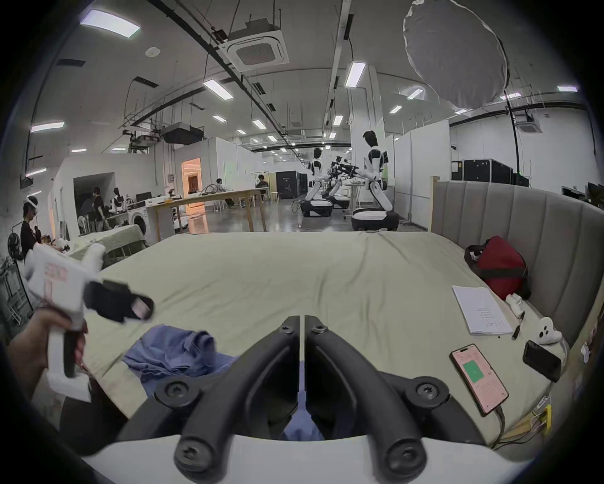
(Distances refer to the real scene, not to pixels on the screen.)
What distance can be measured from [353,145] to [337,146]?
227.4 centimetres

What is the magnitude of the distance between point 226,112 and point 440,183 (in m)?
9.052

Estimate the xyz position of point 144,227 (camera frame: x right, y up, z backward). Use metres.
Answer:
(-2.429, 0.222, -2.050)

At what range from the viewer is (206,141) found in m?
5.800

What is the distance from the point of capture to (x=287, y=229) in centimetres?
315.4

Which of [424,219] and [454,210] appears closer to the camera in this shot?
[454,210]

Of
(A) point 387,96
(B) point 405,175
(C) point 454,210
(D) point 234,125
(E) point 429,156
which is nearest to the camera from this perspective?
(C) point 454,210

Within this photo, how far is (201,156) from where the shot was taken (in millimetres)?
6020

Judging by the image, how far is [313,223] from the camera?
3.400m

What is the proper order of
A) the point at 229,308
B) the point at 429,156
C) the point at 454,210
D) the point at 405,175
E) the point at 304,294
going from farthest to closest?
1. the point at 405,175
2. the point at 429,156
3. the point at 454,210
4. the point at 304,294
5. the point at 229,308

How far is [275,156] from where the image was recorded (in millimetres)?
7312

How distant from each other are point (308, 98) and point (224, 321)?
28.270 ft

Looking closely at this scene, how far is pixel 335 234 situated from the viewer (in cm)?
105.5

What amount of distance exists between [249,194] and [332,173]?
2.303 meters

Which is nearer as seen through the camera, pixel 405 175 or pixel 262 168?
pixel 405 175

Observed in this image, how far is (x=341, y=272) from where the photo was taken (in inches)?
23.48

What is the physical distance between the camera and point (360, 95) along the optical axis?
442.2cm

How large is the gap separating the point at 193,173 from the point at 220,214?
276.1 cm

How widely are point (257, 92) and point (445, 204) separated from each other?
813.5cm

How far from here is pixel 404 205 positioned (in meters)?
3.114

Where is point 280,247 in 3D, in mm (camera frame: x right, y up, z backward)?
(-108, -24, -880)

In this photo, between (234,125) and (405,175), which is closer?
(405,175)

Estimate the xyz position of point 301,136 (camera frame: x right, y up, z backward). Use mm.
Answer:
(-44, 4938, -7428)
